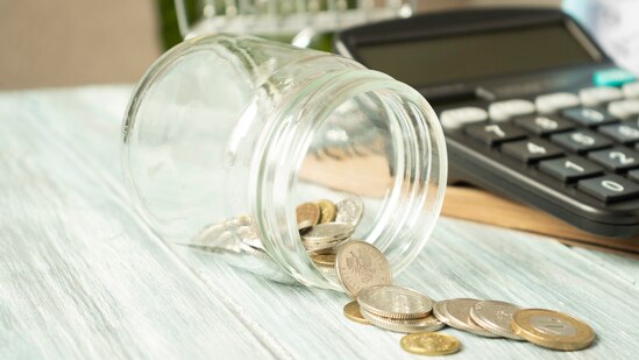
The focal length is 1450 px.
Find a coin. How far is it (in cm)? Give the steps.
Pixel: (552, 329)
Endpoints: (512, 320), (594, 339)
Apparent span = √((594 − 512)² + (339 − 320)²) = 84 px
Physical span ≈ 2.3 cm
Depth = focal length × physical span / apparent span = 1450 × 2.3 / 84 = 39.7 cm
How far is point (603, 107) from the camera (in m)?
0.55
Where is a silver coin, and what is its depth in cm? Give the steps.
Pixel: (404, 323)
Endpoints: (364, 318), (444, 326)
Apparent span = √((444 − 364)² + (326 − 318)²) = 80 px
Physical span ≈ 2.2 cm
Depth = focal length × physical span / apparent span = 1450 × 2.2 / 80 = 39.9 cm
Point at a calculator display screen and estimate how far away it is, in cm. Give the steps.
Pixel: (476, 54)
Endpoints: (362, 61), (583, 47)
Apparent span = √((583 − 362)² + (61 − 47)²) = 221 px
Physical span ≈ 8.9 cm
Depth = focal length × physical span / apparent span = 1450 × 8.9 / 221 = 58.4 cm
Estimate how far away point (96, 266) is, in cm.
45.8
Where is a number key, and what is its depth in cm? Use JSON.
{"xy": [610, 188], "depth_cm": 46.4}
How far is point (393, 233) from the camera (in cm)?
45.3
